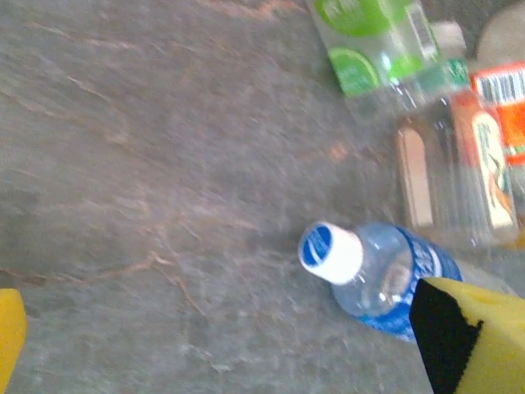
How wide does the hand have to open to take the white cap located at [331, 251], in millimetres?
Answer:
35
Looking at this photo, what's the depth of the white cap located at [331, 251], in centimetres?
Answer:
21.3
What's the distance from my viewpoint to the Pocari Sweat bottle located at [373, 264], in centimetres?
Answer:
22.6
